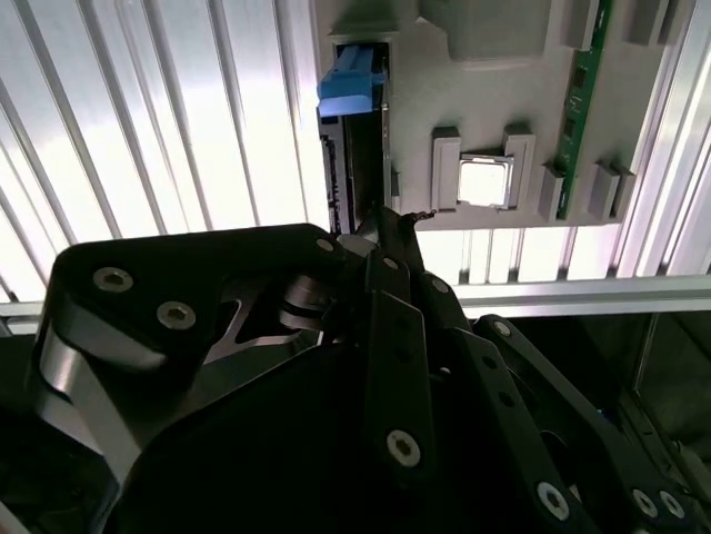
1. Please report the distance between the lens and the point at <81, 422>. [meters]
about 0.078 m
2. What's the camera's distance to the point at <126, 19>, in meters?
about 0.266 m
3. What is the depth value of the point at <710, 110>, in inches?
about 11.1 in
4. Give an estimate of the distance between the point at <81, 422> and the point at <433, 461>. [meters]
about 0.062 m
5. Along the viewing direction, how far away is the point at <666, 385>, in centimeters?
about 137.1 cm
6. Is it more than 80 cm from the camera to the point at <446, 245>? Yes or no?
no
